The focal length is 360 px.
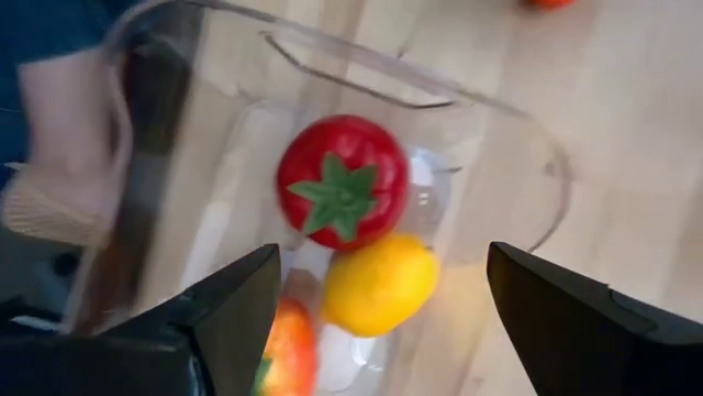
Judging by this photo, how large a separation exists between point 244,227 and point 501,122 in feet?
0.590

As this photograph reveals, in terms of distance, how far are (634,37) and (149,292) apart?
0.355 meters

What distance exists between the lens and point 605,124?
22.7 cm

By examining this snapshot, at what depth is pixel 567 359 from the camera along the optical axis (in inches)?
2.91

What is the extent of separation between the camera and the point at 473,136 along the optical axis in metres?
0.229

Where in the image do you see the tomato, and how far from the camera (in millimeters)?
[342,180], 161 millimeters

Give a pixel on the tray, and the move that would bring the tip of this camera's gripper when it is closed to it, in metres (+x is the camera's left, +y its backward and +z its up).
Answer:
(516,131), offset (-0.095, -0.119, 0.061)

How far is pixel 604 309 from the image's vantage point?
2.57 inches

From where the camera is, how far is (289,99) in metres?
0.229

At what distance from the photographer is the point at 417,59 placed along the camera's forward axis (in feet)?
0.741

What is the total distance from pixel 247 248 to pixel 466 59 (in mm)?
186

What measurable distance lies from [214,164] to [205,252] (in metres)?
0.059

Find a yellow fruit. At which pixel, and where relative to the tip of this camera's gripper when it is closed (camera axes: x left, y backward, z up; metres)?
(378, 283), offset (-0.003, -0.073, -0.024)

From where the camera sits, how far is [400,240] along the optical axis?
0.619 ft

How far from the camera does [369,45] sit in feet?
0.740

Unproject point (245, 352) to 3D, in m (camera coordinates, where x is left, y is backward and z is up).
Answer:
(0.023, -0.078, -0.034)

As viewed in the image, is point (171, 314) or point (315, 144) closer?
point (171, 314)

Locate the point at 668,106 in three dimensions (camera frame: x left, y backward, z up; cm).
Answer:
(-20.2, -22.6, 5.9)

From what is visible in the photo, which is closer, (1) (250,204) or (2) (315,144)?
(2) (315,144)

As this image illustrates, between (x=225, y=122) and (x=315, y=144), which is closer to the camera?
(x=315, y=144)
